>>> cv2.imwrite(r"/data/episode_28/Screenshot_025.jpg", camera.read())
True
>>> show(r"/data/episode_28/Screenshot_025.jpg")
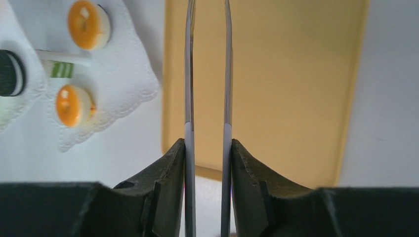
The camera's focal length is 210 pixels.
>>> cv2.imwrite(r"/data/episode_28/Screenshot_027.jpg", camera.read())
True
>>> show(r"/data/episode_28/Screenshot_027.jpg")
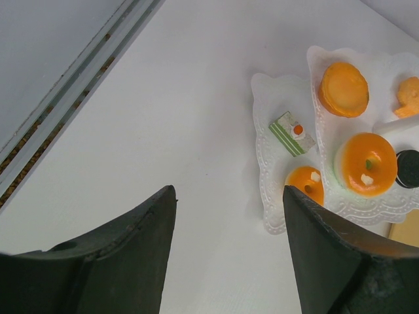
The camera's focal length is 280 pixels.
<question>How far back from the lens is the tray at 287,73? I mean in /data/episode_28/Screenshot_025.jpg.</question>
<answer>23.3 centimetres</answer>
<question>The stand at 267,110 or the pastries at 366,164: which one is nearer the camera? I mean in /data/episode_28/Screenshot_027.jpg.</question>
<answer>The pastries</answer>
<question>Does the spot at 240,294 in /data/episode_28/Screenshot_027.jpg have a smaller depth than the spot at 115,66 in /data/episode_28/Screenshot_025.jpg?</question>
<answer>No</answer>
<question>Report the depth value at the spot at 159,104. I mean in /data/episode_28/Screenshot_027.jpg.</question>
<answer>42.2 centimetres</answer>
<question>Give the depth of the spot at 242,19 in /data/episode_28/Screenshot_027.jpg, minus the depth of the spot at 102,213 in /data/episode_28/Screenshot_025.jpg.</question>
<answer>44.1 centimetres</answer>
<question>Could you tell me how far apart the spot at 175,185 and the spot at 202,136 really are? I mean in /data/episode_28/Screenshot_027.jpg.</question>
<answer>8.3 centimetres</answer>
